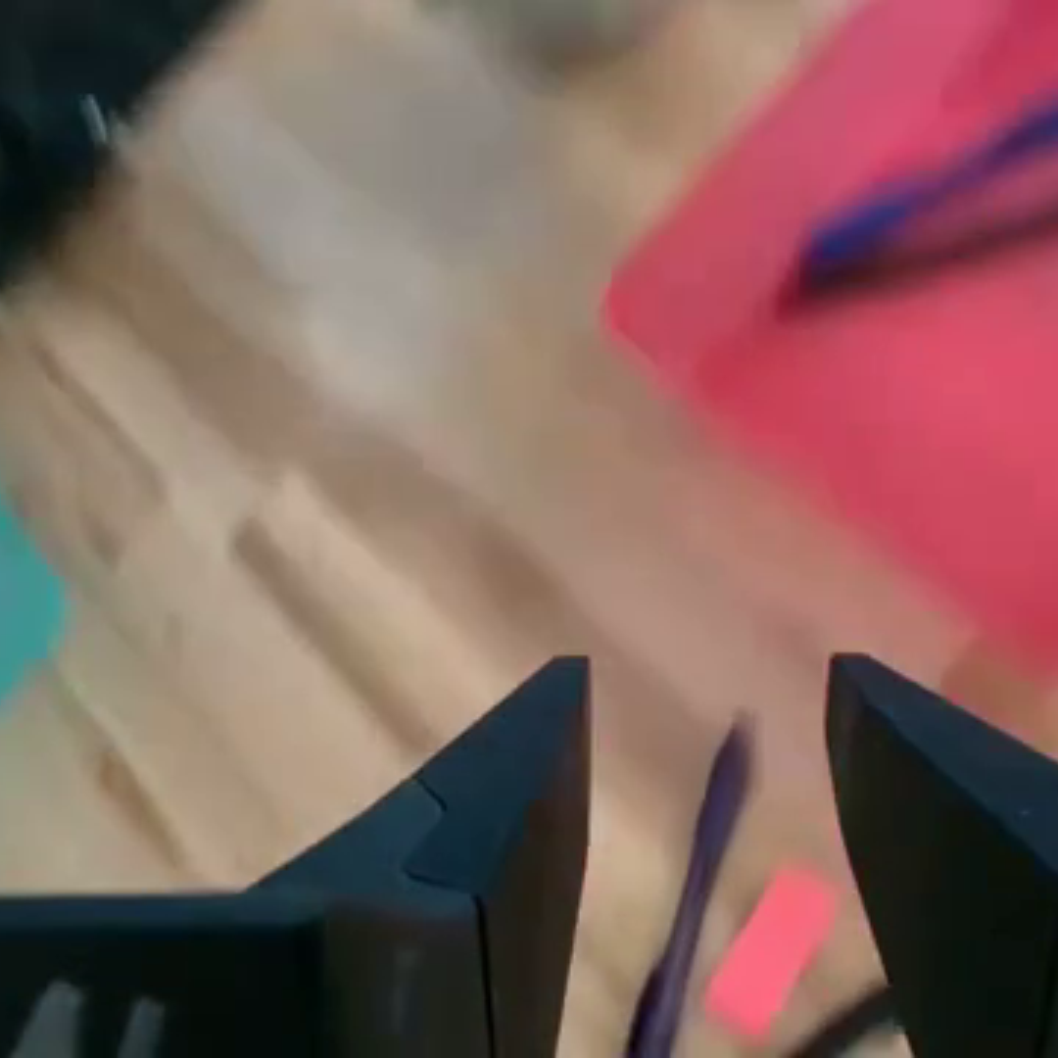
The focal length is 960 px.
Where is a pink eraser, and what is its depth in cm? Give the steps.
Pixel: (783, 936)
Edge pixels: (742, 932), (802, 969)
Size in pixels = √((802 - 742)² + (969 - 932)²) = 70 px
True size ≈ 2.1 cm
Distance from the camera = focal length × true size / size in pixels = 960 × 2.1 / 70 = 28.8 cm
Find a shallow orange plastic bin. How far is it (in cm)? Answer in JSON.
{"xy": [1053, 409], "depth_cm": 31.4}
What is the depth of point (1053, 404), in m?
0.31
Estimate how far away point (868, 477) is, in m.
0.33
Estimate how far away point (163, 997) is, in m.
0.04
